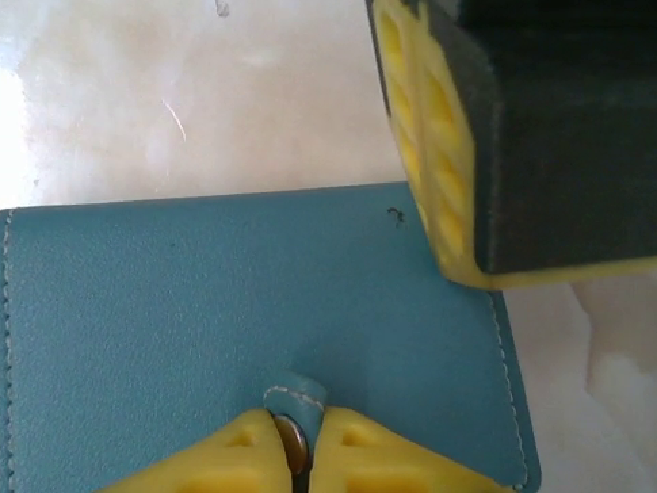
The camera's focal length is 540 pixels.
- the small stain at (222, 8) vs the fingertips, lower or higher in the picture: higher
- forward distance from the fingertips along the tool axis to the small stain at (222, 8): 8cm
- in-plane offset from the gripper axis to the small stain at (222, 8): left: 2cm, up: 7cm
